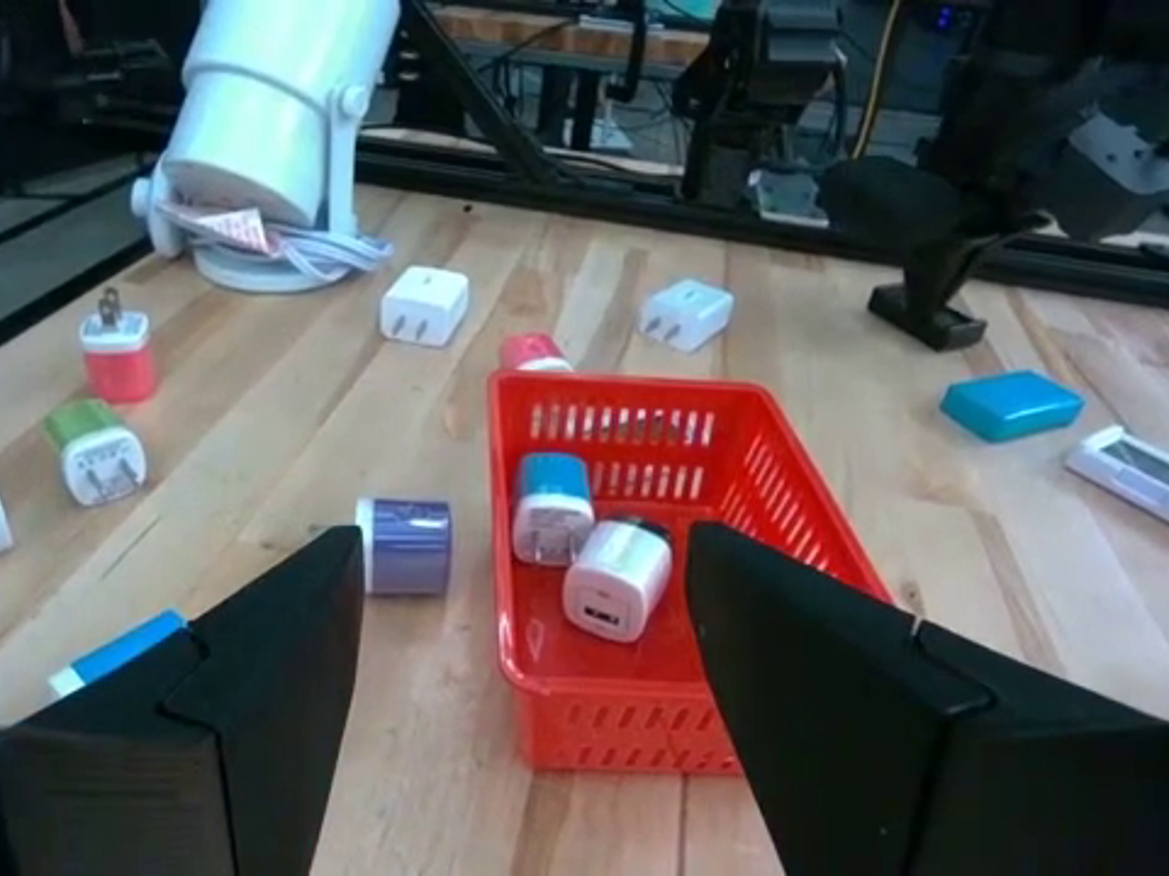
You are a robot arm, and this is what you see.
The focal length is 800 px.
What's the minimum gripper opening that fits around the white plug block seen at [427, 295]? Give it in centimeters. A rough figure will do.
4 cm
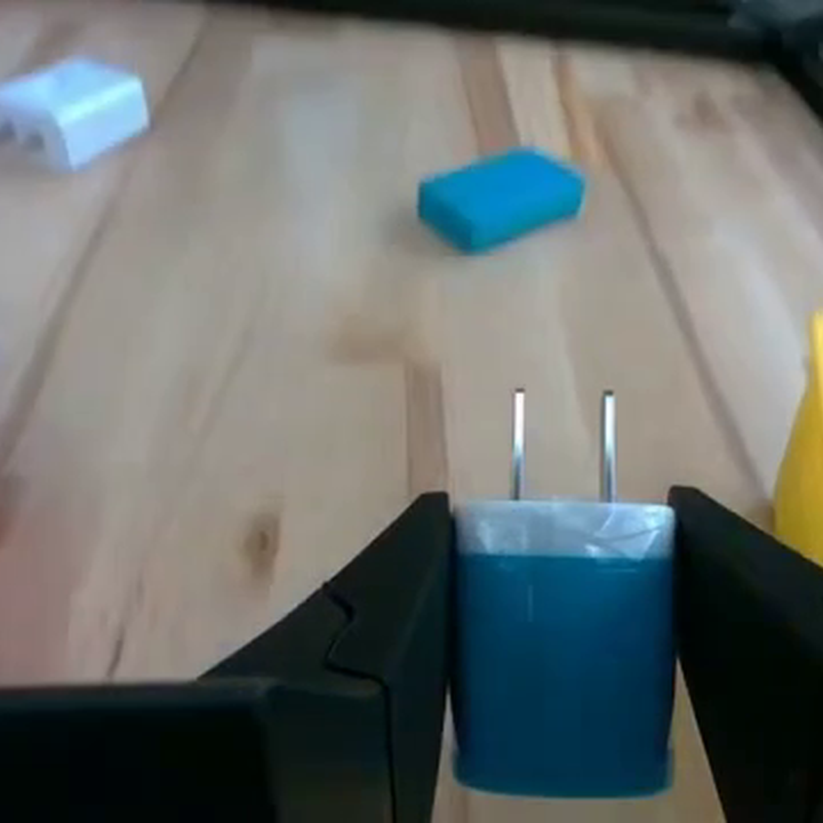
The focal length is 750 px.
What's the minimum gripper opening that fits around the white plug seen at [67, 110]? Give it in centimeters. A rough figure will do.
5 cm
